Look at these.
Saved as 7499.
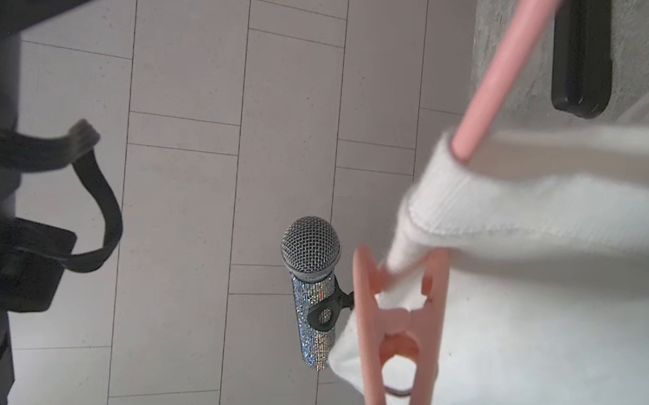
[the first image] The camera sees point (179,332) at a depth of 62 cm.
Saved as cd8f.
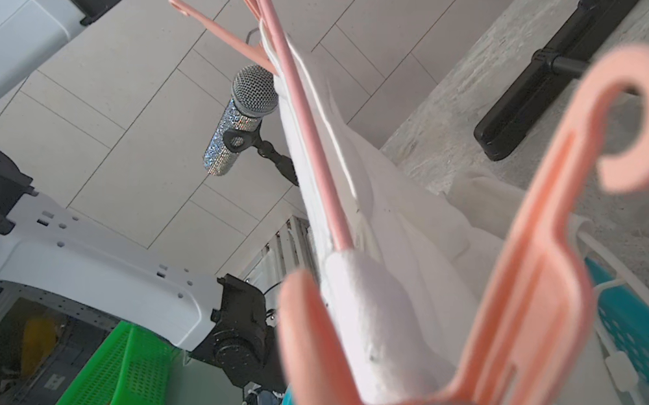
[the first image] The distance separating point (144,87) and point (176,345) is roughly 31 cm.
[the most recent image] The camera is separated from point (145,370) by 81 cm.
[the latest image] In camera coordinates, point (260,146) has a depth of 59 cm.
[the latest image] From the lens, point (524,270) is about 6 cm away.
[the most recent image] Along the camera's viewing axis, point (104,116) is 73 cm out.
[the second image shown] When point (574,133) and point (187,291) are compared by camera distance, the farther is point (187,291).
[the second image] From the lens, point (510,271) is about 7 cm away.
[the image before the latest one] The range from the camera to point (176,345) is 62 cm.
